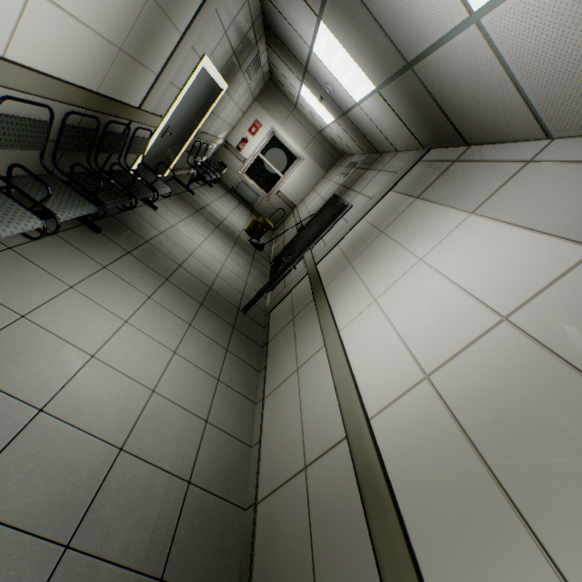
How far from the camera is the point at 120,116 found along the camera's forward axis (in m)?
3.21

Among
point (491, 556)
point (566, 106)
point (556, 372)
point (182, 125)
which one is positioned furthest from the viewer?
point (182, 125)

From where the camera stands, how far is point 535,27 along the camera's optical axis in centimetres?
156

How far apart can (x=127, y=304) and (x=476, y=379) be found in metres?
2.79

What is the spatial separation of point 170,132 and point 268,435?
4.86 m

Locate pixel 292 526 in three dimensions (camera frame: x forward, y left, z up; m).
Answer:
(1.71, -0.01, -1.39)

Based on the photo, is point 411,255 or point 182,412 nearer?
point 182,412

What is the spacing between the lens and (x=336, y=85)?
4.62 meters

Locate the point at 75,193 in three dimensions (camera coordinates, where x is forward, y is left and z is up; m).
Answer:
(2.58, 1.91, 0.87)

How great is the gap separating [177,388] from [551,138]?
3.43m

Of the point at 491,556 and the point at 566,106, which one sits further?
the point at 566,106

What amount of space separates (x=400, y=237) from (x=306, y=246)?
1.25m

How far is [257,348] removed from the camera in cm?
382

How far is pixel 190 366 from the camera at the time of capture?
273cm

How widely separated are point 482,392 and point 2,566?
85.6 inches

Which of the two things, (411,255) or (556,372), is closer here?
(556,372)

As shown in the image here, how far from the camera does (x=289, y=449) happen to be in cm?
217

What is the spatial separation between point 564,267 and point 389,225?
1960 mm

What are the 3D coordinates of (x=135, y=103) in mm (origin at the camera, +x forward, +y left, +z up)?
(3389, 1806, 2187)

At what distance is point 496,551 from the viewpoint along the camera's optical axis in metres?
0.99

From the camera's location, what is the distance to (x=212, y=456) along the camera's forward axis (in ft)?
7.27

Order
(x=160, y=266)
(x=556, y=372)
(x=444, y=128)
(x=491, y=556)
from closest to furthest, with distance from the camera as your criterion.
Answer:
(x=491, y=556), (x=556, y=372), (x=444, y=128), (x=160, y=266)

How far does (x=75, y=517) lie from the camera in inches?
56.6
